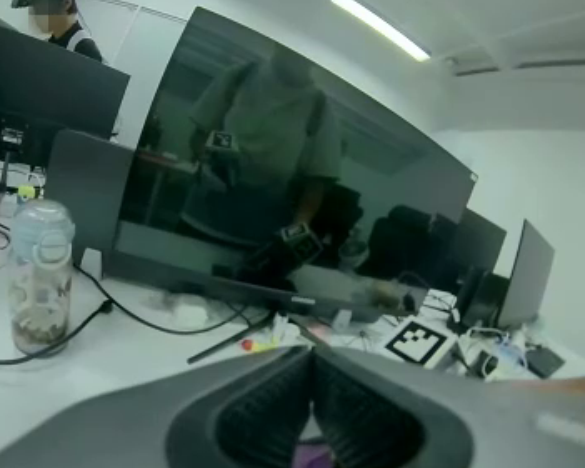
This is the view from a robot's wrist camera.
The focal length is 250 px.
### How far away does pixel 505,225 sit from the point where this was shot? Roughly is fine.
About 214 centimeters from the camera.

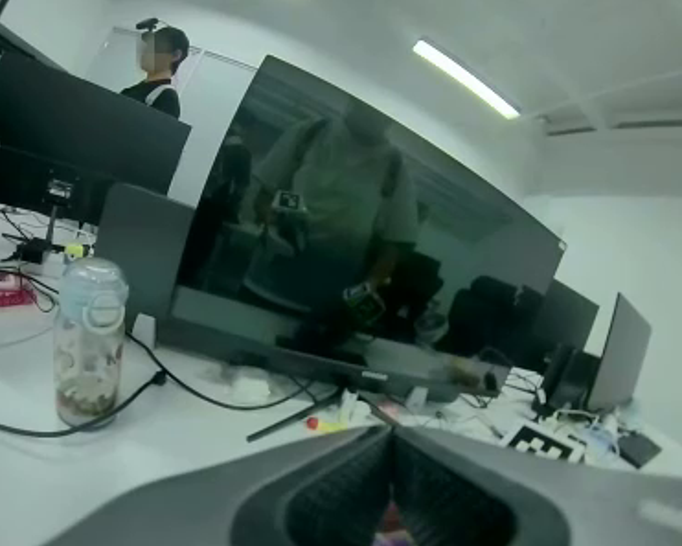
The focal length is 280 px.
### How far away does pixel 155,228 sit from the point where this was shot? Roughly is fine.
About 43 centimeters from the camera.

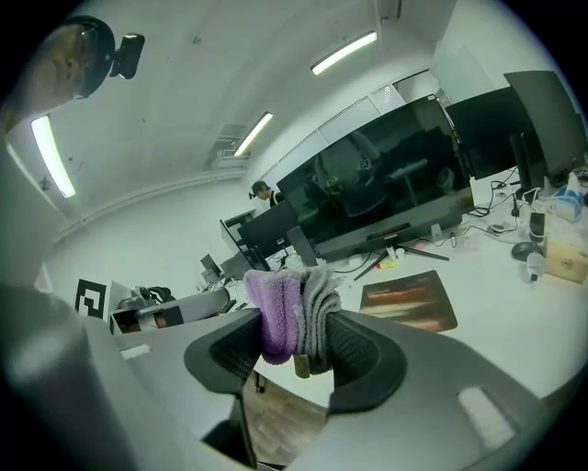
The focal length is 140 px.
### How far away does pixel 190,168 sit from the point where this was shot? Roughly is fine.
About 279 centimeters from the camera.

